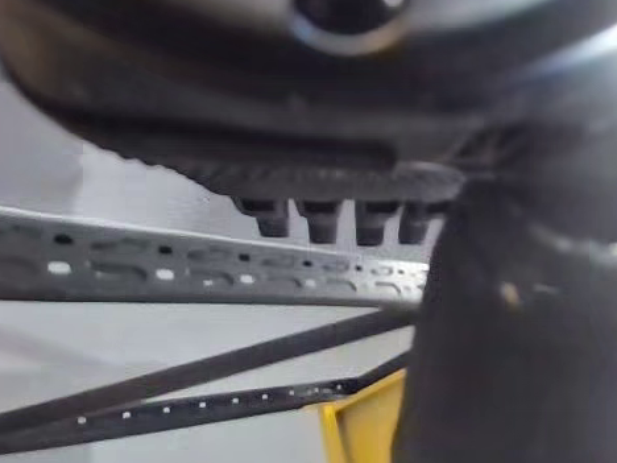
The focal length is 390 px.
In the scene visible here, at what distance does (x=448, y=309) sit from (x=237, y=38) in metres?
0.040

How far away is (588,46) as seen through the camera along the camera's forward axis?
41mm

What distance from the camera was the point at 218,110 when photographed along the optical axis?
0.165ft

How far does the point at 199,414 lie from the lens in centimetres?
68.9

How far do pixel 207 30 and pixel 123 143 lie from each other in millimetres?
22

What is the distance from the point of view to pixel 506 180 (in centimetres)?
5.1

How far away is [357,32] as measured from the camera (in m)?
0.045

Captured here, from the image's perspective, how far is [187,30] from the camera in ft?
0.151

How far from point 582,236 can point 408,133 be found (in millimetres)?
23

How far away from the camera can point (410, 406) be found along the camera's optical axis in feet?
0.187

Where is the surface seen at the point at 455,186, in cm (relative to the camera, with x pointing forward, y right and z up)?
(6.0, 2.3, 0.7)

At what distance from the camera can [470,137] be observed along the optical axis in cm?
4.6

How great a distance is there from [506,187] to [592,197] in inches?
0.40

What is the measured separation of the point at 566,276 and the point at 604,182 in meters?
0.014

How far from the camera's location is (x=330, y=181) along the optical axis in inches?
2.58

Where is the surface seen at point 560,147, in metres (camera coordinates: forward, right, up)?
(0.045, 0.030, 0.010)

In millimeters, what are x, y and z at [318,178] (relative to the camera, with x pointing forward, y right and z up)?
(64, 2, 8)

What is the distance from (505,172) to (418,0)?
0.075 feet
